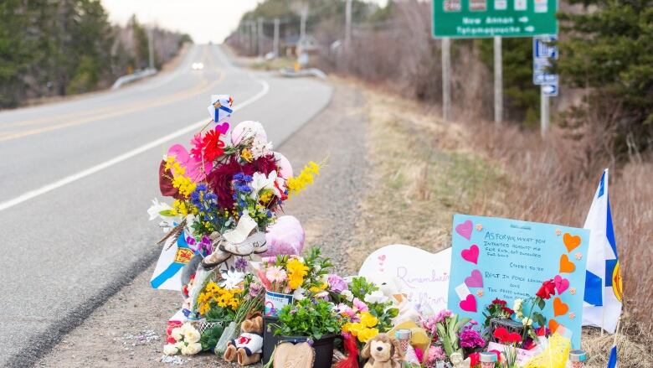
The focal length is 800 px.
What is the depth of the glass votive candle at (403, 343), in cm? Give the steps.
Opposite edges: (406, 329), (403, 355)
Actual size ≈ 11.8 cm
Apparent size = √((406 - 403)² + (355 - 329)²) = 26 px
Distance from the camera = focal length · actual size / apparent size = 800 · 11.8 / 26 = 363.1 cm
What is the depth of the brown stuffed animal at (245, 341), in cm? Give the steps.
Opposite edges: (256, 313), (240, 366)
Actual size ≈ 27.2 cm
Apparent size = √((256 - 240)² + (366 - 313)²) = 55 px
Distance from the camera = focal length · actual size / apparent size = 800 · 27.2 / 55 = 395.6 cm
